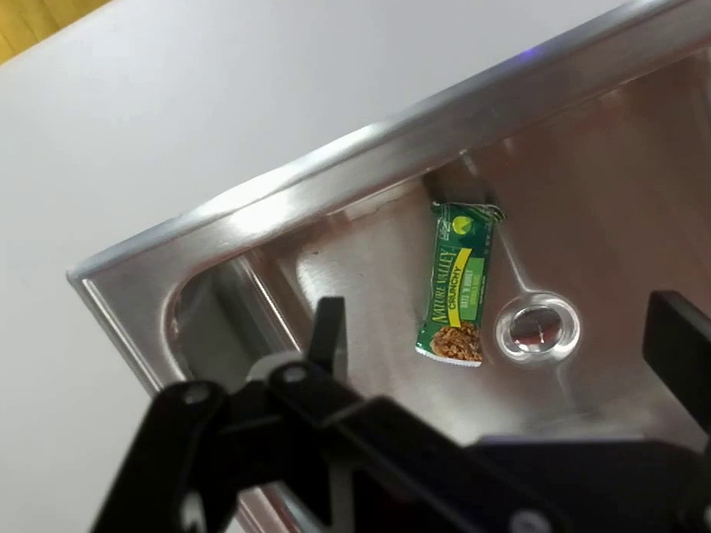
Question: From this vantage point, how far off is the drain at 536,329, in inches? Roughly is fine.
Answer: 18

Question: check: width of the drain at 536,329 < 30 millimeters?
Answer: no

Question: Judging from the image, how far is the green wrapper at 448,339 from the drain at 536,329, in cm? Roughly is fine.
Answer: 7

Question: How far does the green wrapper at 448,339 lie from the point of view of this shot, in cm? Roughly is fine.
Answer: 44

